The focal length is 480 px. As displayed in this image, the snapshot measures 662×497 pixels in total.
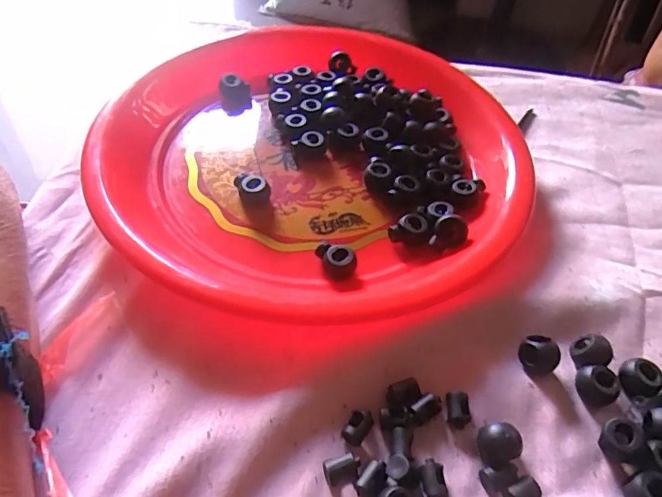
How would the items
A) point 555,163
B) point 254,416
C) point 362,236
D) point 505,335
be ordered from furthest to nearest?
1. point 555,163
2. point 362,236
3. point 505,335
4. point 254,416

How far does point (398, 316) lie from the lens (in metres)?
0.221

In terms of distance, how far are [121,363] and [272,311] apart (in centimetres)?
7.4

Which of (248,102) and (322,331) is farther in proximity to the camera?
(248,102)

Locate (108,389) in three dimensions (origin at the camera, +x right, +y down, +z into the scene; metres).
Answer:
(-0.098, 0.062, 0.213)

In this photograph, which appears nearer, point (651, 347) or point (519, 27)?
point (651, 347)

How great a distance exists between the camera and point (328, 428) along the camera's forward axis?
8.24 inches

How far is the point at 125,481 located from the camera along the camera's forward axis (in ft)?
0.614

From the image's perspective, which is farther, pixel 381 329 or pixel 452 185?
pixel 452 185

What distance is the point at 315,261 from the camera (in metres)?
0.260

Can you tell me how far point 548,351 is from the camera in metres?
0.222

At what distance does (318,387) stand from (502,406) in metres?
0.084

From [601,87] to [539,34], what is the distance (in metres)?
1.151

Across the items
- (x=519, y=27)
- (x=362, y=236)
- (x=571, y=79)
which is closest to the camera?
(x=362, y=236)

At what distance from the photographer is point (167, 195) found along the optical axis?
284 mm

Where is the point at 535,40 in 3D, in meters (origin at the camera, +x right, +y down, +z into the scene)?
(0.584, -0.593, 1.380)

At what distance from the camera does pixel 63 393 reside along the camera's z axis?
21.1cm

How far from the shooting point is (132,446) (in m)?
0.197

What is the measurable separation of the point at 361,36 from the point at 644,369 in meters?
0.288

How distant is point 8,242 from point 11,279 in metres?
0.020

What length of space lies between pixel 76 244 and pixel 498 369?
0.748 ft

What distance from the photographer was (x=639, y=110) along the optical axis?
1.216 feet

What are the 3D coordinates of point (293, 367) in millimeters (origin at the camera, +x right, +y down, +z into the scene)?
(-17, 53, 215)
